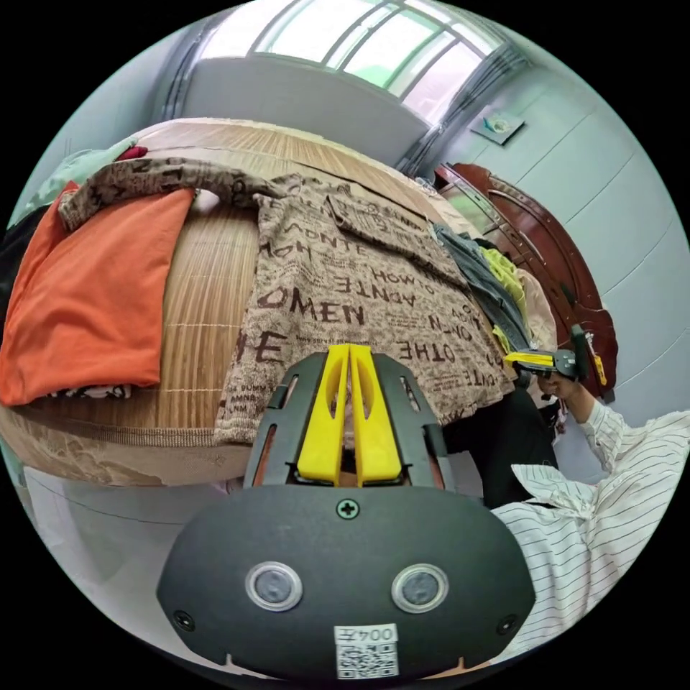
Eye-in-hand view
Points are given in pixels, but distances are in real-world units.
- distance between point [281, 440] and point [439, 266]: 640mm
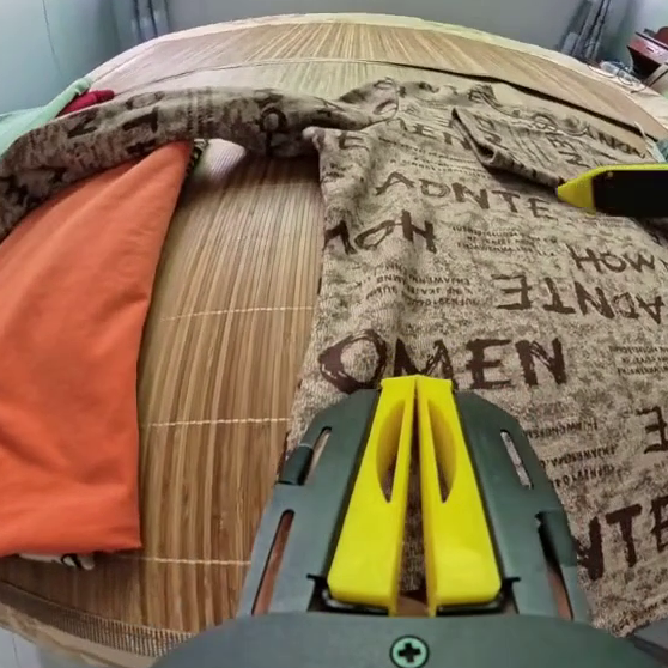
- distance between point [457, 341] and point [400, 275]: 54mm
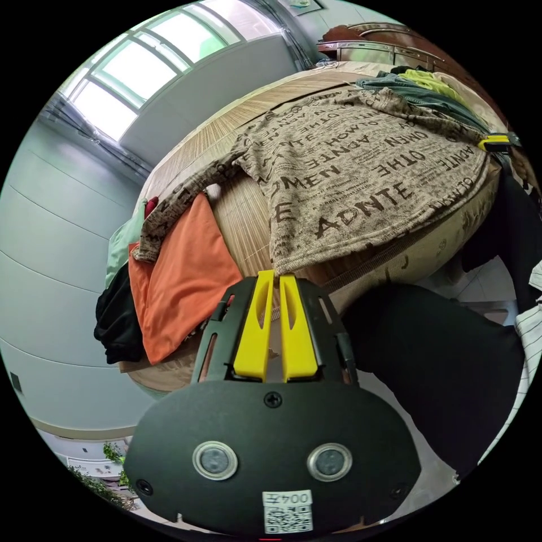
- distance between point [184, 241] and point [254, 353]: 343mm
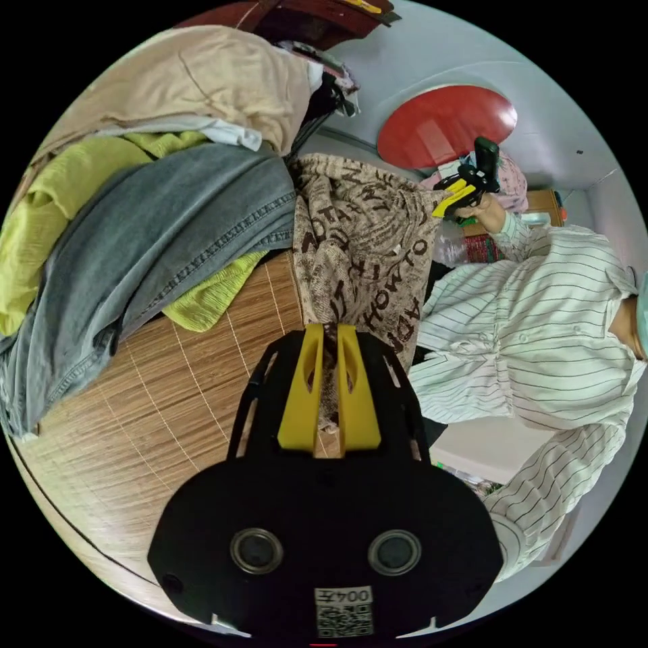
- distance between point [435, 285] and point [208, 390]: 597mm
